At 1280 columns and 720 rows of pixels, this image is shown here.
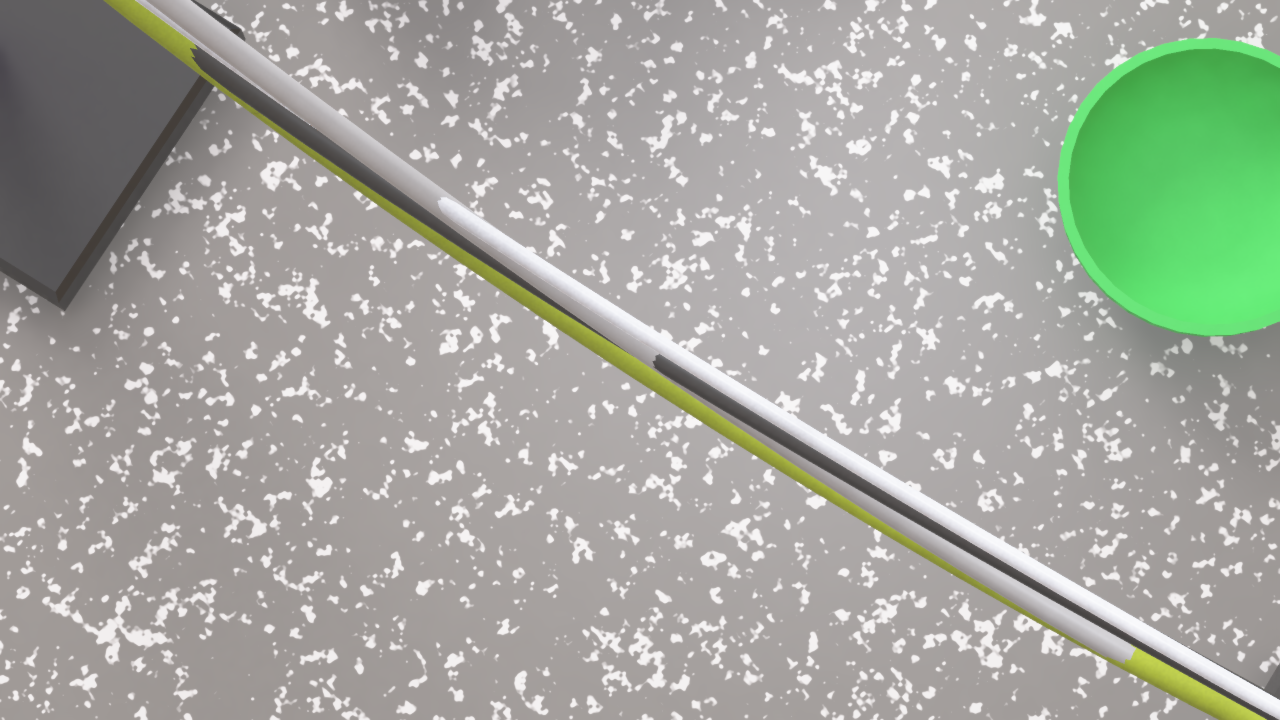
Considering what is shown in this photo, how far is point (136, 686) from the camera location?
102.0cm

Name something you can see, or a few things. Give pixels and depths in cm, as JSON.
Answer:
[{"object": "bowl", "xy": [1180, 186], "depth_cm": 104.0}]

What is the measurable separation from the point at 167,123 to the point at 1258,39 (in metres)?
0.304

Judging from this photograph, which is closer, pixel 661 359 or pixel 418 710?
pixel 661 359

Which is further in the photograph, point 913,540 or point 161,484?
point 161,484

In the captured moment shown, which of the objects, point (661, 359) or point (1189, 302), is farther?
point (1189, 302)

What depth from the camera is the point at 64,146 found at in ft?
3.389

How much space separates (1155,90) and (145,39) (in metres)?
0.279

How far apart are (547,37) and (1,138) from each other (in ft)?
0.504

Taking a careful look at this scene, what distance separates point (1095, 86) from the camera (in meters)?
1.021

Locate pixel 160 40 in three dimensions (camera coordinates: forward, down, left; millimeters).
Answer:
(829, -70, 106)

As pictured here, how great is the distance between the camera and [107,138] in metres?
1.033

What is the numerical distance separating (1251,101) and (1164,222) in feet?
0.134

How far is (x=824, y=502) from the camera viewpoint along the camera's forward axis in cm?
102.8

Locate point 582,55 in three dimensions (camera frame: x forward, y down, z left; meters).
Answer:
(1.052, -0.085, 0.016)

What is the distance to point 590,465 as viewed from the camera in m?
1.031

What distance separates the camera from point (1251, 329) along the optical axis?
1008 mm

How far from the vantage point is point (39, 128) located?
3.392 ft
